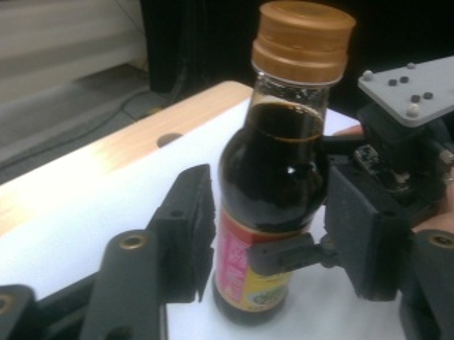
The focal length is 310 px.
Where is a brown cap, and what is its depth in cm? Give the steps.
Location: (301, 41)
Edges: (259, 33), (345, 50)
Span in the image = √((345 − 259)² + (50 − 33)²) = 88 px
True span ≈ 3.6 cm
Depth = focal length × true span ÷ span in the image = 310 × 3.6 ÷ 88 = 12.7 cm
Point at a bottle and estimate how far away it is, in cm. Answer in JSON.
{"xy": [274, 159], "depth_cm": 15.4}
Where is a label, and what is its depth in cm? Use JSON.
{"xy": [253, 292], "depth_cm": 21.5}
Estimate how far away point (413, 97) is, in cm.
15.8
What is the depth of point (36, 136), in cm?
148.7
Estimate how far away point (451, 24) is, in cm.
71.1
